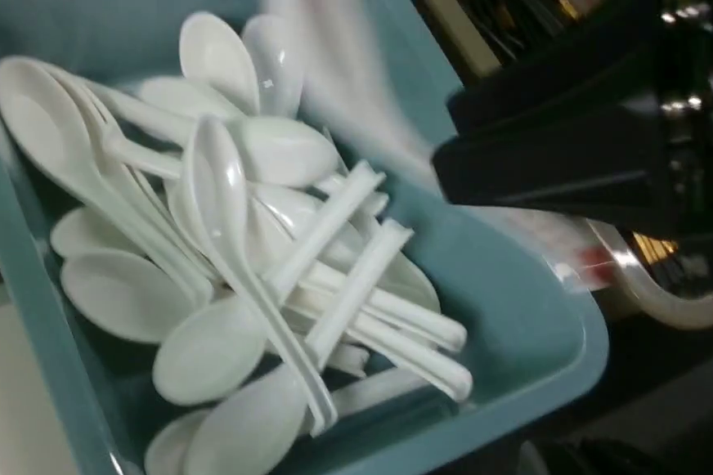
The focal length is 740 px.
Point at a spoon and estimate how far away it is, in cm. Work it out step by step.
Position in the image: (213, 54)
Edges: (180, 34), (258, 81)
Size in the image = √((258 − 180)² + (81 − 34)²) = 91 px
Real size ≈ 4.7 cm
Distance from the camera = focal length × real size / size in the image = 740 × 4.7 / 91 = 38.2 cm
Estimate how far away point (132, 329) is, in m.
0.325
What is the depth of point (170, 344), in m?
0.330
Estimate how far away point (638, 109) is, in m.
0.190
